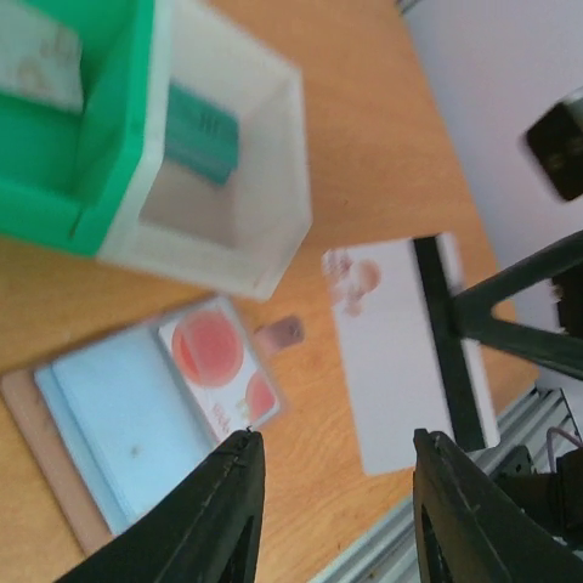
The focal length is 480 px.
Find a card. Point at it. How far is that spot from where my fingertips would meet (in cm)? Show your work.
Where the fingertips would meet: at (339, 456), depth ~ 9.5 cm
Card: at (401, 358), depth ~ 18.1 cm
Ahead = object depth - fingertip depth = 18.1 - 9.5 = 8.6 cm
Right of the fingertips ~ 2.4 cm
Down from the fingertips ~ -0.7 cm
Distance = sqrt(ahead**2 + right**2 + down**2) = sqrt(8.6**2 + 2.4**2 + (-0.7)**2) = 9.0 cm
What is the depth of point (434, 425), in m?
0.177
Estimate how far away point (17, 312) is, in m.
0.251
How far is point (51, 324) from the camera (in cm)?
26.1
